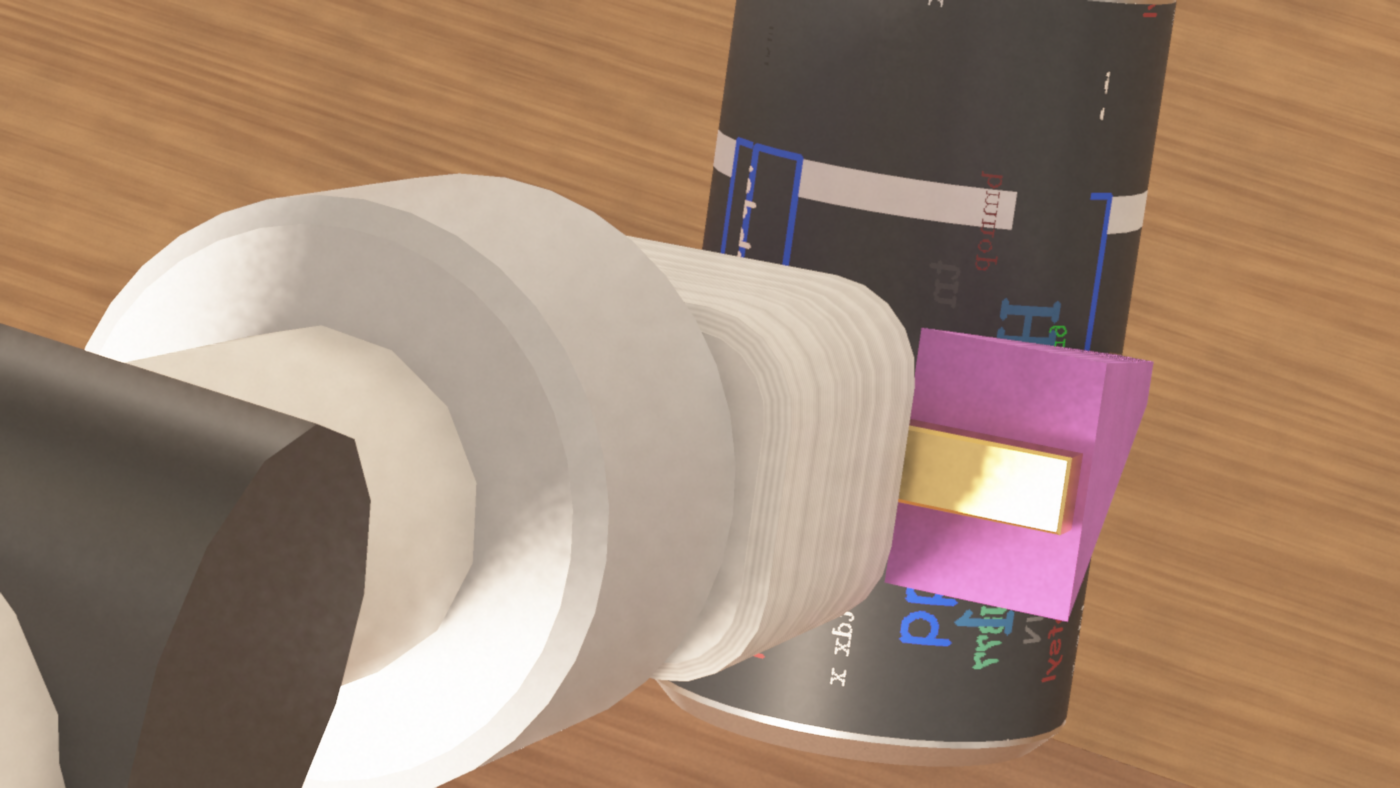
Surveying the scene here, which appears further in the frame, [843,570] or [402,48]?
[402,48]

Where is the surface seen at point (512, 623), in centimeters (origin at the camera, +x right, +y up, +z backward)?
(-2.1, -2.5, -48.7)

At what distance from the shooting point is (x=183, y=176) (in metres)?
2.15

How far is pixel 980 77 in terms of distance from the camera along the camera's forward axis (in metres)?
0.64

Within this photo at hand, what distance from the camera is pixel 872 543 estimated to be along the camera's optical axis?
56.1cm

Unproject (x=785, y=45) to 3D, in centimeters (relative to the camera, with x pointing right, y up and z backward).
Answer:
(1.3, 5.1, -65.5)

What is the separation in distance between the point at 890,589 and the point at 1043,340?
0.04 m

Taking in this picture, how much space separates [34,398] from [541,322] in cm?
8.5

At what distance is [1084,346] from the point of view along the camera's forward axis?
0.66 m

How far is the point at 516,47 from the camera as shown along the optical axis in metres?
2.23

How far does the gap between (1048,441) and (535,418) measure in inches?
4.15

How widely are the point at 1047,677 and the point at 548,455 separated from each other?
20.6cm

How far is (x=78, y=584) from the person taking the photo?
1.315 feet

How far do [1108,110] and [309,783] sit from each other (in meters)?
0.21

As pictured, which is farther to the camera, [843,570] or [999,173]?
[999,173]

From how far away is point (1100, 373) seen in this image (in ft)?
1.85

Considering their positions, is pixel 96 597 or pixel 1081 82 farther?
pixel 1081 82

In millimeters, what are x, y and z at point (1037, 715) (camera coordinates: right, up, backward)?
(51, -49, -674)

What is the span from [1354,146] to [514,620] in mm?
1738

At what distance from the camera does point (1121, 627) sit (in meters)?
1.96

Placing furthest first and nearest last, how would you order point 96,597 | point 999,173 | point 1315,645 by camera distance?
point 1315,645
point 999,173
point 96,597

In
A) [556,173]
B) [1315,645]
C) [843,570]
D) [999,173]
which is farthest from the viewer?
[556,173]

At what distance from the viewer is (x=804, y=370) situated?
52.9cm
